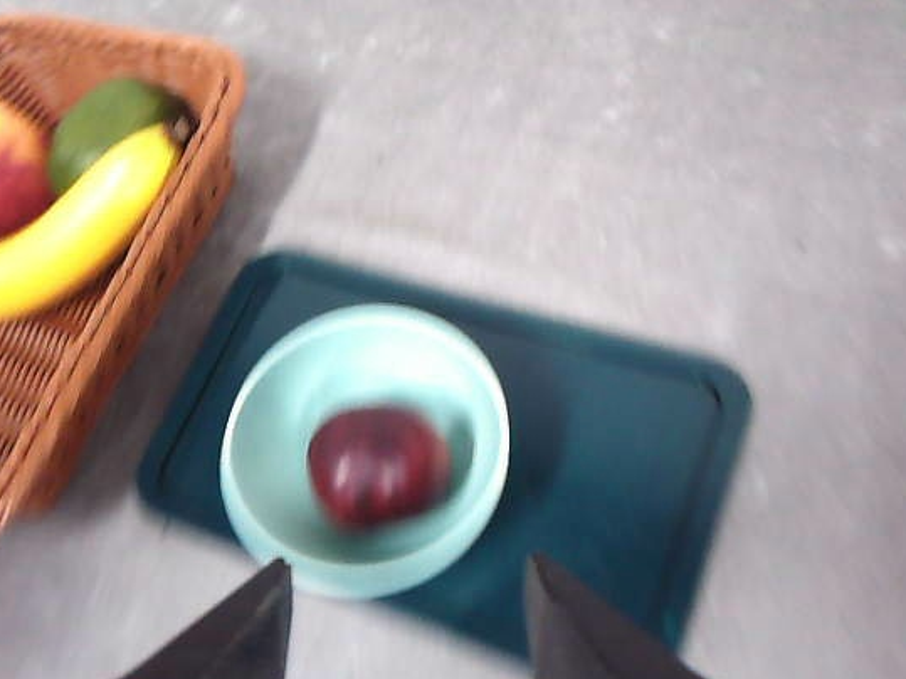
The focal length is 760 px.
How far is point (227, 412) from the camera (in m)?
0.391
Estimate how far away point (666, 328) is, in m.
0.365
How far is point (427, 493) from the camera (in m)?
0.316
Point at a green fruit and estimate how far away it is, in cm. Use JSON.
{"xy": [108, 121], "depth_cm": 39.7}
